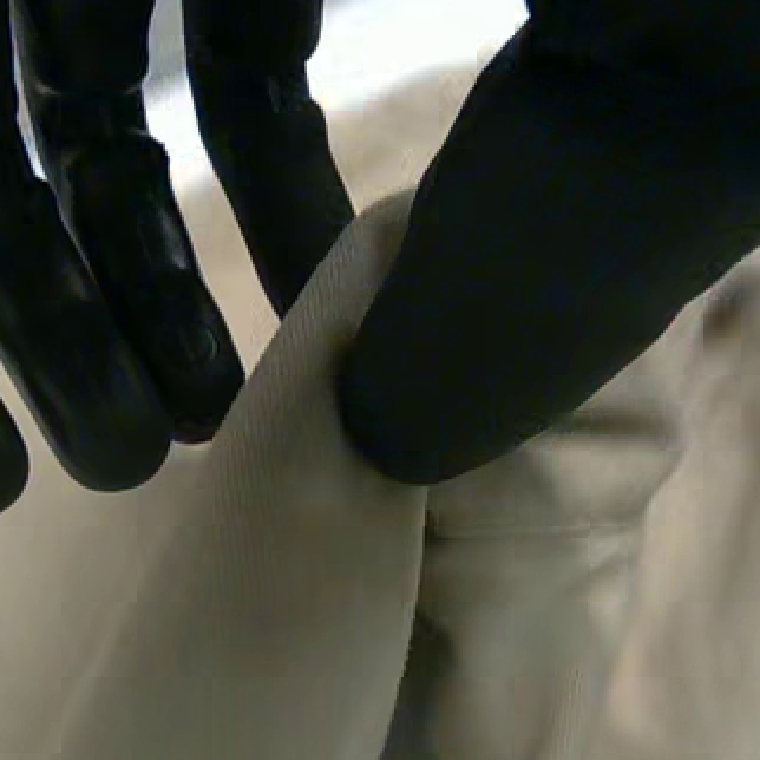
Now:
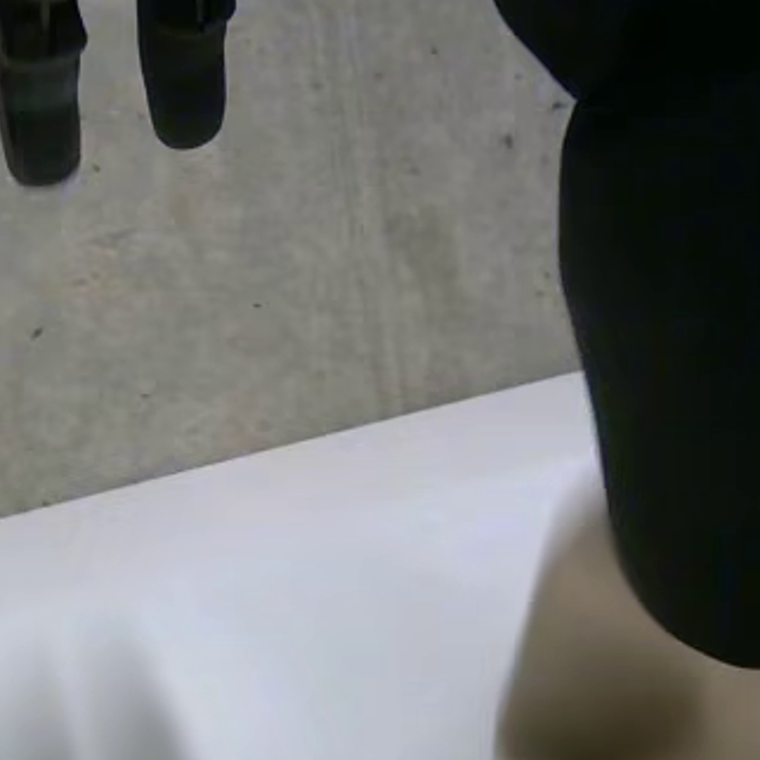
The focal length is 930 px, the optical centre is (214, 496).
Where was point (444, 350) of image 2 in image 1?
[159, 67]
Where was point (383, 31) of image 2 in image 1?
out of view
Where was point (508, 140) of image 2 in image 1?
out of view
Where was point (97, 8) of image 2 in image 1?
out of view
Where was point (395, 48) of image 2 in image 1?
out of view
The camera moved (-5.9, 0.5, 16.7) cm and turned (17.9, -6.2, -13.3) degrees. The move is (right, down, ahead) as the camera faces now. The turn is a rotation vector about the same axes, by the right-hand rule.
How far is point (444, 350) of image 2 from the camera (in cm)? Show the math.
Match in image 1: (159, 67)
Lens distortion: small
Corrected for the turn = (159, 67) rotated by (-17.9, 6.2, 13.3) degrees = (320, 391)
Shift in x = 320 - 444 = -124 px
Pixels from centre = 320 - 214 = 106 px
Depth = (focal length * move right - pixels from centre * move ahead) / shift = (930 * (-5.9) - 106 * 16.7) / (-124) = (-5487 - 1770.2) / (-124) = -7257.2 / (-124) = 58.5 cm
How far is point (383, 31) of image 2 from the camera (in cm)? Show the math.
Match in image 1: out of view, so can't triangulate
Estimated depth ≈ 53.7 cm
